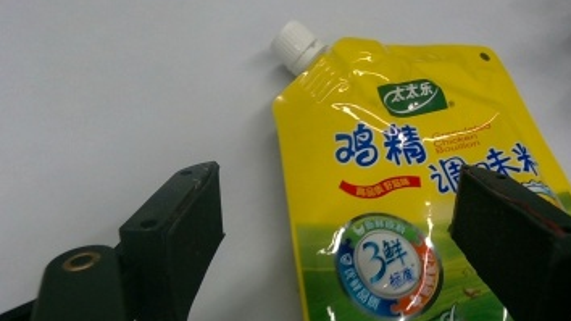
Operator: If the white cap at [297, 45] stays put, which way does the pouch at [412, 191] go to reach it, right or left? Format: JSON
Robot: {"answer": "left"}
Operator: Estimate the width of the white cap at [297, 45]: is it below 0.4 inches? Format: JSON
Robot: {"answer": false}
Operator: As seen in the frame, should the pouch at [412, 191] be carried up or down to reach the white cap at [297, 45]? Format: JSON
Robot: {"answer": "up"}
